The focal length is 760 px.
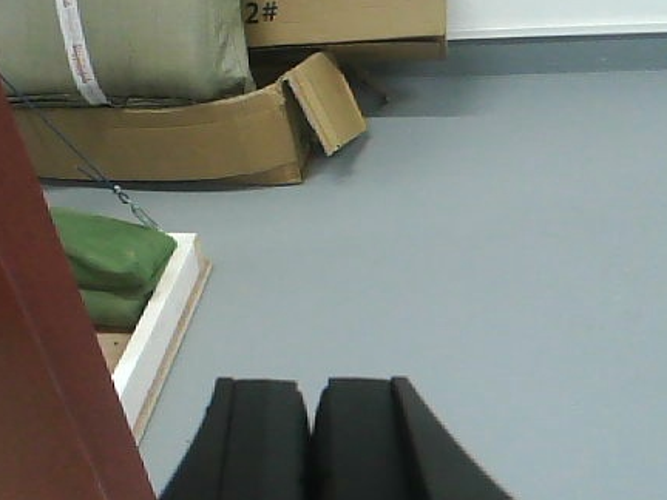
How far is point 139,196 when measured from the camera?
1.885 meters

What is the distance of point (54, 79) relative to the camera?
1.661 meters

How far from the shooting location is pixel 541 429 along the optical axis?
1228 millimetres

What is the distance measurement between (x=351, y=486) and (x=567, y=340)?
1343 millimetres

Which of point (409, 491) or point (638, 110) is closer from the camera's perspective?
point (409, 491)

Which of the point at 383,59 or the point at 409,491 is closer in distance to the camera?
the point at 409,491

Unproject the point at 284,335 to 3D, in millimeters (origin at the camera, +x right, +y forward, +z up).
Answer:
(-93, 1448, -162)

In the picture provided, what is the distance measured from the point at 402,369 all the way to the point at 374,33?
900 millimetres

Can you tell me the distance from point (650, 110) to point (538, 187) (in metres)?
0.453

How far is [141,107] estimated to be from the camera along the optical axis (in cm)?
171.0

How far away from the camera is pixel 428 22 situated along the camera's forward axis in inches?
71.54

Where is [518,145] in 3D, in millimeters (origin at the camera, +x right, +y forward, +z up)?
(454, 1896, 258)

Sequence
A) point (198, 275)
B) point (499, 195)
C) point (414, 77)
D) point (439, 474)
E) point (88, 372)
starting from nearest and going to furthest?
point (439, 474) < point (88, 372) < point (198, 275) < point (499, 195) < point (414, 77)

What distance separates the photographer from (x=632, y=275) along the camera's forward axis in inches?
58.64

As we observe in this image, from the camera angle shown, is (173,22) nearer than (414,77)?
Yes

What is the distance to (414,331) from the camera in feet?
4.679

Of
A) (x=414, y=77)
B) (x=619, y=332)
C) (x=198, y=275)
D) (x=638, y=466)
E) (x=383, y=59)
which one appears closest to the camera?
(x=638, y=466)

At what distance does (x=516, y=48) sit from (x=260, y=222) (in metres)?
0.940

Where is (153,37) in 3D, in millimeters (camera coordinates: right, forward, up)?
(-384, 1612, 454)

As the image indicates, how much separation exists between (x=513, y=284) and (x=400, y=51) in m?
0.709

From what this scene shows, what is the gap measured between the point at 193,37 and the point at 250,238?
1.484 ft

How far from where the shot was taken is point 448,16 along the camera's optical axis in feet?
6.981

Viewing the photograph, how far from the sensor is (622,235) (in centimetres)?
158.7
